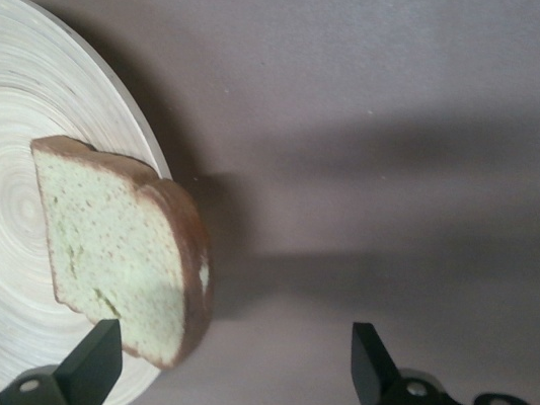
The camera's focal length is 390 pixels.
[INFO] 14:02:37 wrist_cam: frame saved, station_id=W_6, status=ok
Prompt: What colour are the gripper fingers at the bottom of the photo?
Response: The gripper fingers are black.

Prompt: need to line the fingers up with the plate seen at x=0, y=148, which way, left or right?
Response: left

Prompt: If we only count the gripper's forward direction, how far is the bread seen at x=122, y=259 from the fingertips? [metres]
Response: 0.048

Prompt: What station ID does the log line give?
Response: The station ID is W_6.

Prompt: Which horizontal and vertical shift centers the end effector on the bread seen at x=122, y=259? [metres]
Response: left 0.066 / up 0.017

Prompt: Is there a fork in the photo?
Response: No, there isn't.

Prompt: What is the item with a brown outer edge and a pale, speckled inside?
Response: A slice of bread

